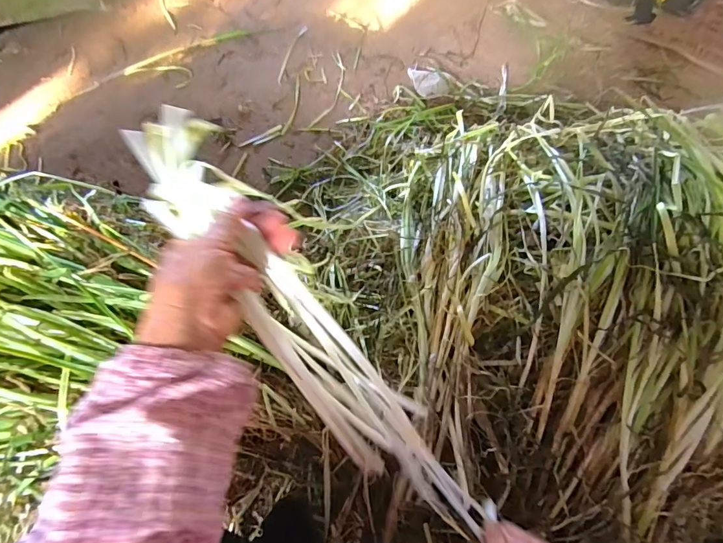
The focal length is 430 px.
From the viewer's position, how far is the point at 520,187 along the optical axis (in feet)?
1.984

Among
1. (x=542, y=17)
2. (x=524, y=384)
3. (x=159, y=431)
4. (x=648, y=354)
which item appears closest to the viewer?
(x=159, y=431)

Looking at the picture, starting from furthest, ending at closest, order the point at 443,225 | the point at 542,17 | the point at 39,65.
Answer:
the point at 542,17 > the point at 39,65 > the point at 443,225

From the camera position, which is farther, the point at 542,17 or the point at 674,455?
the point at 542,17

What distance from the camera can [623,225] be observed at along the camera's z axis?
48.8 cm

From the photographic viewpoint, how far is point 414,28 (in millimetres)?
1236

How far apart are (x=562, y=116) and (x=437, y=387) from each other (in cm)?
86.5

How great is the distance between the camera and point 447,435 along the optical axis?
550 mm

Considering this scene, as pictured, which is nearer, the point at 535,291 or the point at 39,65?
the point at 535,291

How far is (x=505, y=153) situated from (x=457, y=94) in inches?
20.09

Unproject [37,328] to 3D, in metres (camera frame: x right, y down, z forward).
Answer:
(-0.328, 0.059, 0.460)

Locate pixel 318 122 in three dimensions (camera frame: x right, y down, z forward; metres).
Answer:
(-0.097, -0.353, 1.041)

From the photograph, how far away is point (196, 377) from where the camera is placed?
0.268 meters

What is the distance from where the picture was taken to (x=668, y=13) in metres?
1.273

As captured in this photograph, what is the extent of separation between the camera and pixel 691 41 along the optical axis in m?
1.232

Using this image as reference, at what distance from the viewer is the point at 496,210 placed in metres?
0.585

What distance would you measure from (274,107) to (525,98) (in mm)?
629

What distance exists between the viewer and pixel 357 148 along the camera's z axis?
0.969 meters

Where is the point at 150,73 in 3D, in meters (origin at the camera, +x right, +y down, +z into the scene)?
(-0.520, -0.491, 1.125)

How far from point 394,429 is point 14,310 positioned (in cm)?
40.2

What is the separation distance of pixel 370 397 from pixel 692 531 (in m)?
0.569

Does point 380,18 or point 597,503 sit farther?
point 380,18

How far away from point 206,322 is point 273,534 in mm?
457
